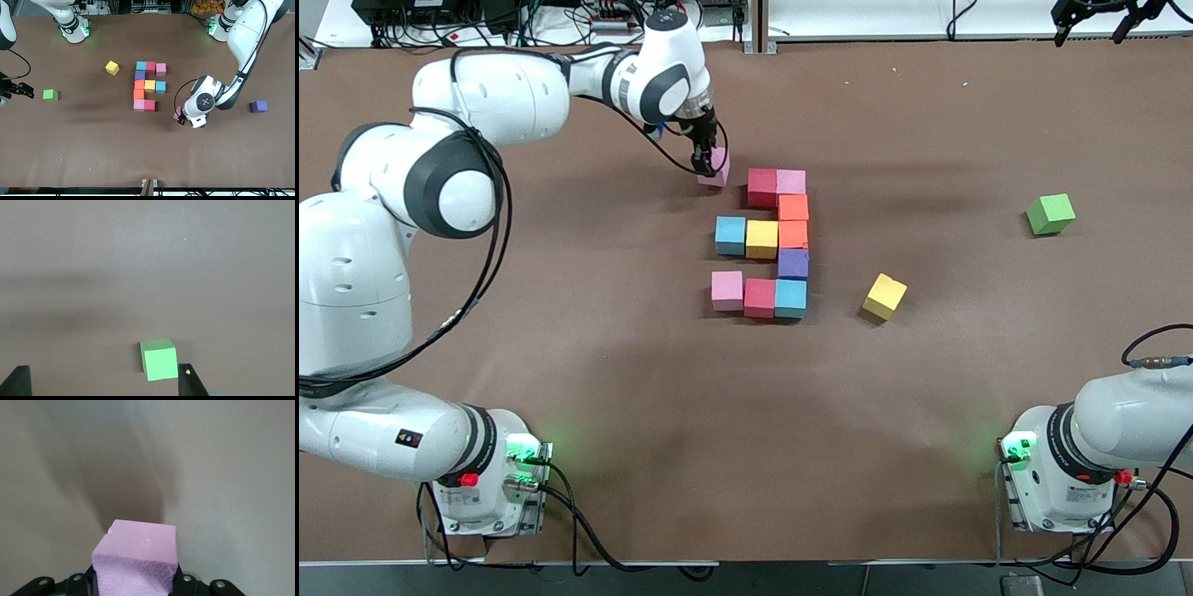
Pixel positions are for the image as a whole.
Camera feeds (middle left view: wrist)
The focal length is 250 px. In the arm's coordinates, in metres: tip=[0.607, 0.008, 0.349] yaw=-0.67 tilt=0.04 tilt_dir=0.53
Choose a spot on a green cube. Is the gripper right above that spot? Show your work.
Green cube: pixel (159, 360)
Where the gripper would land: (112, 291)
Error right in the picture ≈ 0.087 m
Error up in the picture ≈ -0.125 m
Picture right, in the arm's axes = (cos(yaw), sin(yaw)) = (cos(-0.67), sin(-0.67)) = (0.784, -0.621)
Picture up, in the arm's axes = (-sin(yaw), cos(yaw)) = (0.621, 0.784)
Move = error right × picture right + error up × picture up = 0.087 × (0.784, -0.621) + (-0.125) × (0.621, 0.784) = (-0.009, -0.152) m
Goal = tip + move = (0.607, 0.008) + (-0.009, -0.152) = (0.598, -0.144) m
Length of the move = √((-0.009)² + (-0.152)²) = 0.152 m
Lined up (within 0.02 m)? 0.152 ≥ 0.02, so no
